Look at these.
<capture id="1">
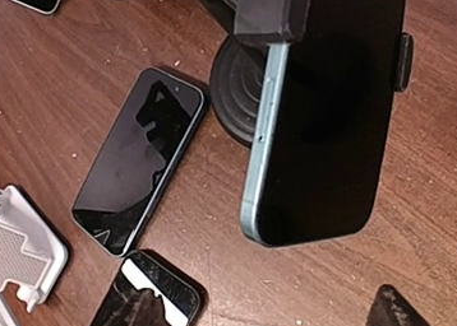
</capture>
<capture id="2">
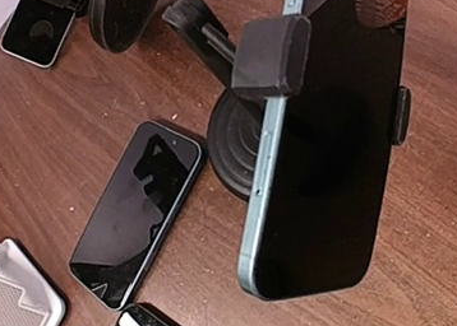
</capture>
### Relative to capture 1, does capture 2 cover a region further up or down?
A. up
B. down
A

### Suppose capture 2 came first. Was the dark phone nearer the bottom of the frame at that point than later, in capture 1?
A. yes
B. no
A

